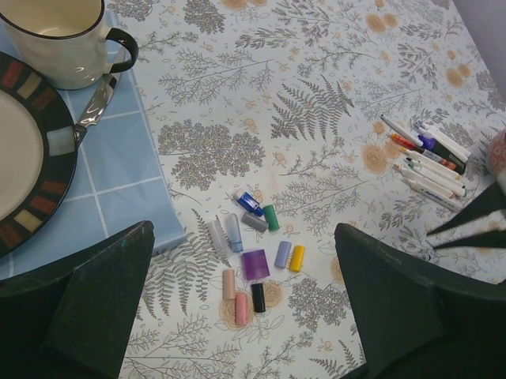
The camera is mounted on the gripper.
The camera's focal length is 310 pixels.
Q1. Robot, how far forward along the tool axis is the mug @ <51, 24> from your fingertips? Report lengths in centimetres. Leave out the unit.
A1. 26.0

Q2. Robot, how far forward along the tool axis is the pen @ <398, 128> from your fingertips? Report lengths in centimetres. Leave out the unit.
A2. 30.4

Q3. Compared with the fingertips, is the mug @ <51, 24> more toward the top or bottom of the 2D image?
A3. top

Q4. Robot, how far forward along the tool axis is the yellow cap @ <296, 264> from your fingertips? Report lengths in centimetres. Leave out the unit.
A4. 8.5

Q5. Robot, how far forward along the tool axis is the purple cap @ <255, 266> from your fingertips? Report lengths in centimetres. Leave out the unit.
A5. 7.2

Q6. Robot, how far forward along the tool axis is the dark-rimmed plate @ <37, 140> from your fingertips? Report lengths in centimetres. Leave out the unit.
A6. 14.9

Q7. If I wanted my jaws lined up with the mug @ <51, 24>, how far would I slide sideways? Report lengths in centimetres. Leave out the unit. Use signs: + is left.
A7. 20.6

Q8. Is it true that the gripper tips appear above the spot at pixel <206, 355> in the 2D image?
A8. yes

